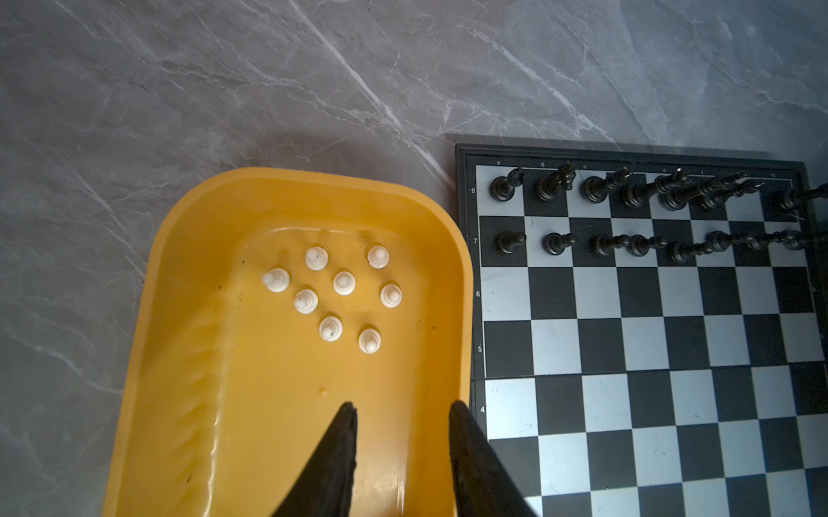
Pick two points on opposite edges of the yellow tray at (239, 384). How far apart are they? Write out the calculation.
Physical span ≈ 16.3 cm
Edges: (135, 335), (469, 376)
Apparent span = √((469 - 135)² + (376 - 335)²) = 337 px
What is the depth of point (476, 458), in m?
0.069
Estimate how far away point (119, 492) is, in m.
0.128
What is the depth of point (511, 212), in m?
0.215
